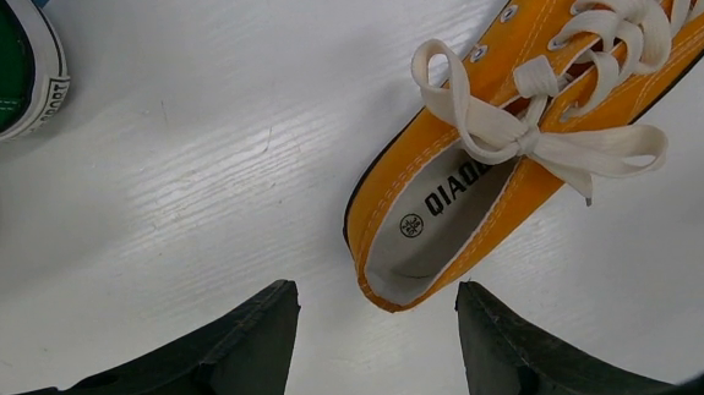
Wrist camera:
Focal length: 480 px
> Compute the distance from the fingertips to the orange shoe near (614,16). [cm]
12 centimeters
> Figure out the distance from the fingertips to the green shoe near (33,73). [cm]
16 centimeters
